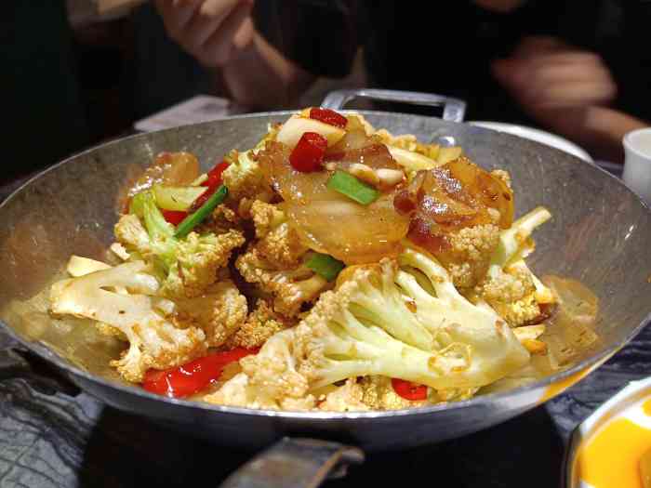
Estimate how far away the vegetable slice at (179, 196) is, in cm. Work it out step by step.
Edge pixels: (152, 189), (205, 191)
Physical span ≈ 2.7 cm
Apparent span = √((205 - 152)² + (191 - 189)²) = 53 px
Focal length ≈ 490 px
Distance = focal length × physical span / apparent span = 490 × 2.7 / 53 = 25.0 cm
